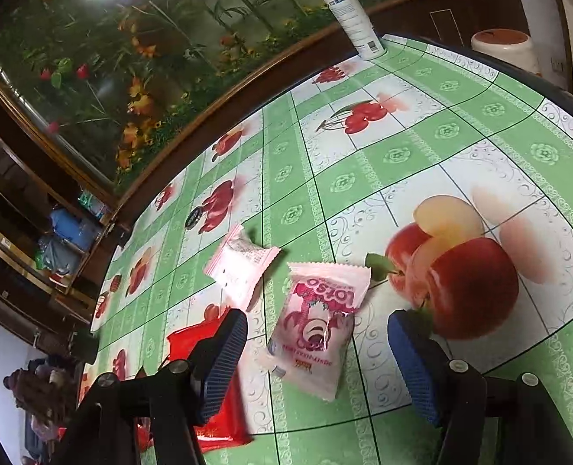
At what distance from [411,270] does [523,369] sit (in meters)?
0.082

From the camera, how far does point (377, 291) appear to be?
14.0 centimetres

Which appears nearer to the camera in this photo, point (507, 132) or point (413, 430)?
point (413, 430)

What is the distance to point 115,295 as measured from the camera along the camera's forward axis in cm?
43.7

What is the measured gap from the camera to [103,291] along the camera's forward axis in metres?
0.516

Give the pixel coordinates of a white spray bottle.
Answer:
(356, 16)

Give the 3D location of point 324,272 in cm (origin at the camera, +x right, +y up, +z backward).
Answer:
(2.1, -2.2, -14.6)

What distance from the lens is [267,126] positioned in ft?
1.293

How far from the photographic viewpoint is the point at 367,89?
0.941ft

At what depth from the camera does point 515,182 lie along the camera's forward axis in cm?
11.7

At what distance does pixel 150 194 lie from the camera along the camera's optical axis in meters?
1.281

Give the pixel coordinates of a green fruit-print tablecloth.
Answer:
(539, 356)

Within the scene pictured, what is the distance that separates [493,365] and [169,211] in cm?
49.7

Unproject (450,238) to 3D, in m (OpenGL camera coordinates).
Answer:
(0.091, -0.003, -0.129)

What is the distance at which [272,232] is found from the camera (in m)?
0.229

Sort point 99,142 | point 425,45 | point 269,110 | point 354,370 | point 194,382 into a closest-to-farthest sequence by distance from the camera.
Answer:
point 194,382, point 354,370, point 425,45, point 269,110, point 99,142

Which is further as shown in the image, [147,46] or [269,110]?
[147,46]

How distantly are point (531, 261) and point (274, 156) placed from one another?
0.283 meters

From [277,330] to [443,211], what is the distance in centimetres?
12.0

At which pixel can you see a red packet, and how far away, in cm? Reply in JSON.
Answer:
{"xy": [231, 420], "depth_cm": 13.2}
